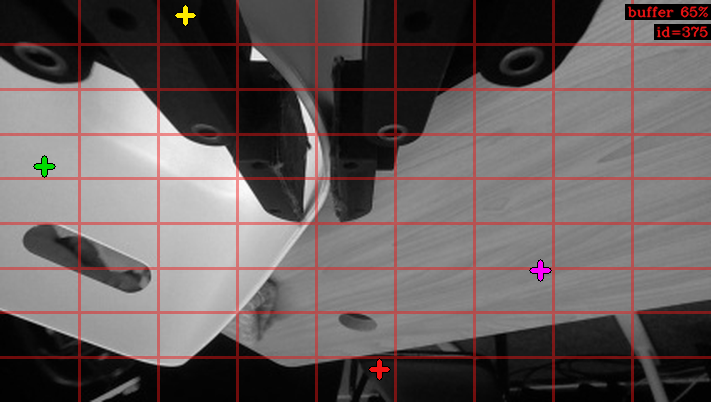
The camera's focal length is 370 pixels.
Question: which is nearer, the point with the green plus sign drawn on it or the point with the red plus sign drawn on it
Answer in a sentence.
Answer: In the depth comparison of the point with the green plus sign drawn on it and the point with the red plus sign drawn on it, the closer one is the point with the green plus sign drawn on it.

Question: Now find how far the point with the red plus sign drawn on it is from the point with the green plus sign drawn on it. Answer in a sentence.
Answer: The point with the red plus sign drawn on it lies at a distance from the point with the green plus sign drawn on it of about 37.2 in.

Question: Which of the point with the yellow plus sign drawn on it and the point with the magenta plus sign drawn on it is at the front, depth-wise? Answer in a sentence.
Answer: Checking the point with the yellow plus sign drawn on it against the point with the magenta plus sign drawn on it, the one with less depth is the point with the yellow plus sign drawn on it.

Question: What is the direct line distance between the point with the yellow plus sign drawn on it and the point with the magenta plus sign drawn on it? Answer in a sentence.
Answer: The distance separating the point with the yellow plus sign drawn on it and the point with the magenta plus sign drawn on it is roughly 13.9 in.

